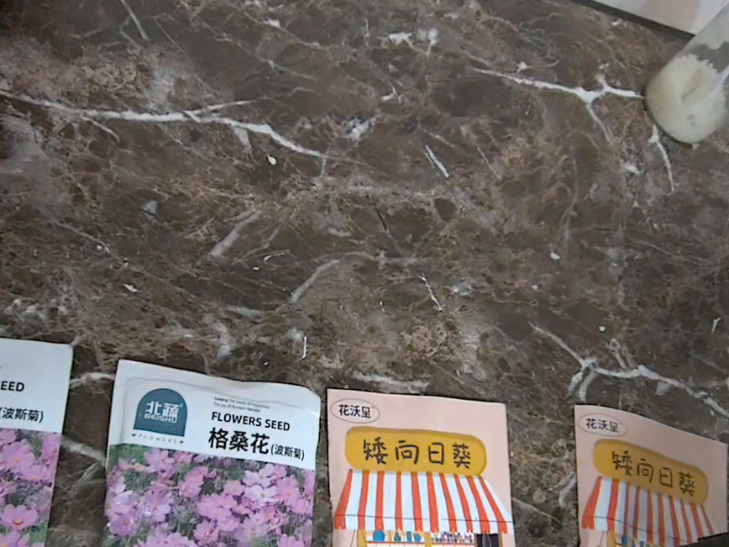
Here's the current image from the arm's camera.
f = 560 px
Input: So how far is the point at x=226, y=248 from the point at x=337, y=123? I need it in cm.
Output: The distance is about 12.0 cm.
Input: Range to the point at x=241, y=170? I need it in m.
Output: That's 0.358 m.
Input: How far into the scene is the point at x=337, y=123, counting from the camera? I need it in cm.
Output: 39.8 cm or so.
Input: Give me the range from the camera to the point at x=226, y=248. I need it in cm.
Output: I'd say 33.4 cm.
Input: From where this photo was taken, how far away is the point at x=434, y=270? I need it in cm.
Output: Approximately 37.5 cm.
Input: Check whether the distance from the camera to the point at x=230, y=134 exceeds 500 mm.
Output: No.
